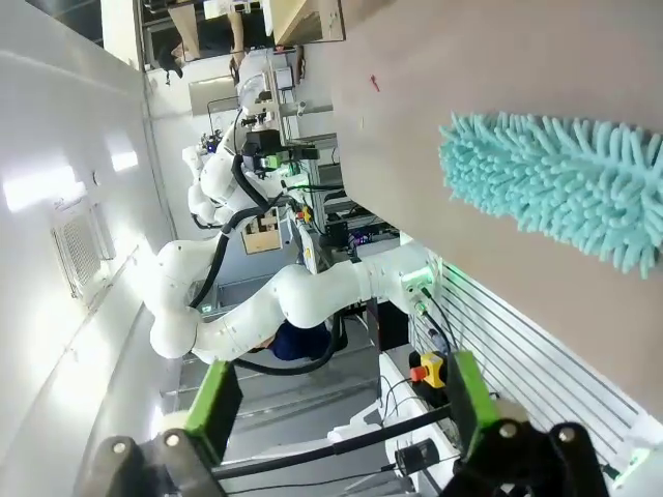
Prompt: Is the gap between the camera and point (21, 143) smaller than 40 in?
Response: No

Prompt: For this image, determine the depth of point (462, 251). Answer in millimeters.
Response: 525

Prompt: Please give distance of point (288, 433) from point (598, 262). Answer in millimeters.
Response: 4032

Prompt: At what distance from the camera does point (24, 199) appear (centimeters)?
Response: 207.0

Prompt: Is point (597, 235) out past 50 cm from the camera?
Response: No

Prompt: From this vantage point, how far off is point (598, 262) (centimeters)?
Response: 28.3

